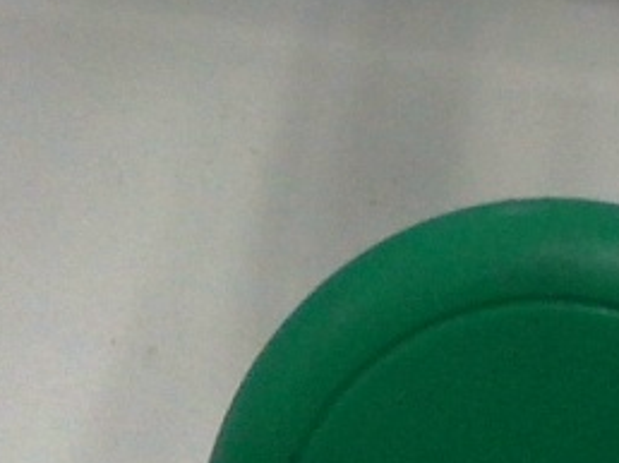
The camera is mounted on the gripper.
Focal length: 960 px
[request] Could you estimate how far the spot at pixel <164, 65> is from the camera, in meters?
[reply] 0.39 meters
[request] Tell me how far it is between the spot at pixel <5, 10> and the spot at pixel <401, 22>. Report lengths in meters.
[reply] 0.16 meters
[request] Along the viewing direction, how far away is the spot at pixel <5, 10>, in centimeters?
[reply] 41 centimeters
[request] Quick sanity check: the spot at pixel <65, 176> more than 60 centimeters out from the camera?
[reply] No
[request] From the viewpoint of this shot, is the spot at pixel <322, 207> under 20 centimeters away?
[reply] No
